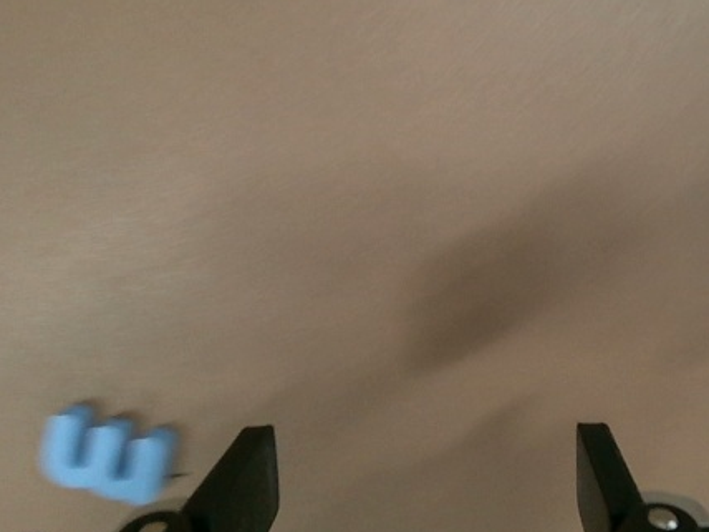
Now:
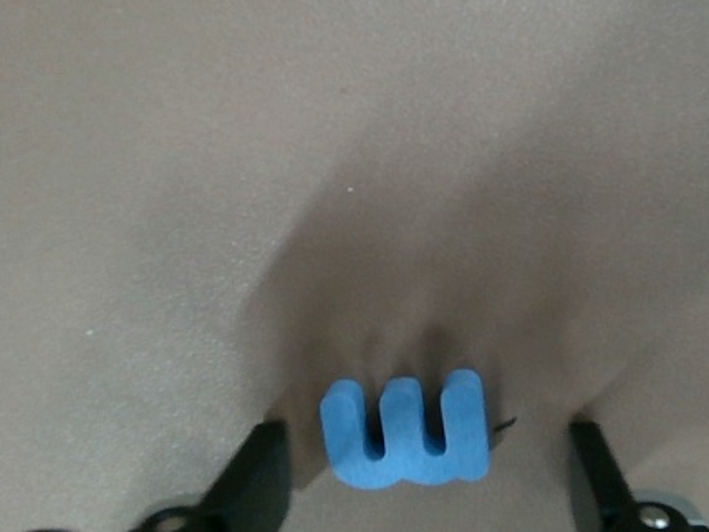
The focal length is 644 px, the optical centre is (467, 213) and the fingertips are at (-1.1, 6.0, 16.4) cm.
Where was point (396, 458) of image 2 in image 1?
[84, 473]
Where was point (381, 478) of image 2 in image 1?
[72, 481]
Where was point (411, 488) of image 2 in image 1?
[91, 495]
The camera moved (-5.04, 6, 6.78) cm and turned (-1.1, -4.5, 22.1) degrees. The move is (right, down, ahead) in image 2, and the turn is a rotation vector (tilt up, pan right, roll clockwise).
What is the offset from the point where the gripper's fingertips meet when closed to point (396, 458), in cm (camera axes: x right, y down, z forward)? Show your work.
Match in image 1: (84, 473)
Lens distortion: small
With the camera's turn undone = (84, 473) rotated by (1.1, 4.5, -22.1) degrees = (267, 560)
Disparity in x = 267 - 396 = -129 px
Pixels from centre = 267 - 467 = -200 px
Depth = (focal length * move right - pixels from centre * move ahead) / disparity = (644 * (-5.04) - (-200) * 6.78) / (-129) = (-3245.76 - (-1356)) / (-129) = -1889.76 / (-129) = 14.6 cm
Right of the camera = (x - centre x) * depth / focal length = (396 - 467) * 14.6 / 644 = -1.6 cm
Down from the camera = (y - centre y) * depth / focal length = (458 - 213) * 14.6 / 644 = 5.6 cm
From the fingertips = (right, down, depth) - fingertips = (-1.6, 5.6, 14.6) - (-1.1, 6.0, 16.4) = (-0.5, -0.4, -1.8) cm
Is that point where the fingertips would close? yes
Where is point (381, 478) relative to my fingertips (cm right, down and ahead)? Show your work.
Match in image 1: (72, 481)
Lens distortion: small
With the camera's turn undone = (72, 481) rotated by (1.1, 4.5, -22.1) degrees = (260, 571)
Disparity in x = 260 - 381 = -121 px
Pixels from centre = 260 - 467 = -207 px
Depth = (focal length * move right - pixels from centre * move ahead) / disparity = (644 * (-5.04) - (-207) * 6.78) / (-121) = (-3245.76 - (-1403.46)) / (-121) = -1842.3 / (-121) = 15.2 cm
Right of the camera = (x - centre x) * depth / focal length = (381 - 467) * 15.2 / 644 = -2.0 cm
Down from the camera = (y - centre y) * depth / focal length = (478 - 213) * 15.2 / 644 = 6.3 cm
From the fingertips = (right, down, depth) - fingertips = (-2.0, 6.3, 15.2) - (-1.1, 6.0, 16.4) = (-0.9, 0.3, -1.2) cm
Is that point where the fingertips would close? yes
